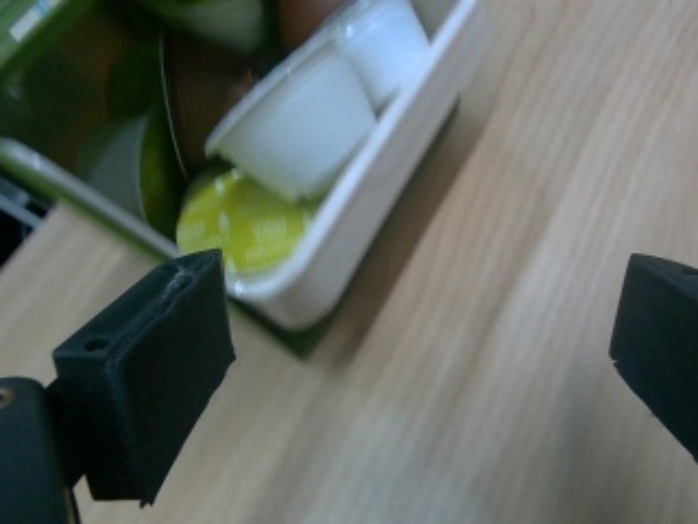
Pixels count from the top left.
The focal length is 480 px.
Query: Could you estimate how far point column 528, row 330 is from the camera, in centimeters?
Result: 14.8 cm.
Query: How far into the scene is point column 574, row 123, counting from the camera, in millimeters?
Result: 183 mm.
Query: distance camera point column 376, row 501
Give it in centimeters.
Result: 14.5 cm.
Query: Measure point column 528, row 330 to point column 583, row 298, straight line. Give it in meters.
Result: 0.020 m.
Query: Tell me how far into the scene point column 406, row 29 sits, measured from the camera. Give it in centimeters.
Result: 16.2 cm.
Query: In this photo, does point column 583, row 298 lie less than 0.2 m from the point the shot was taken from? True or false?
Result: True.
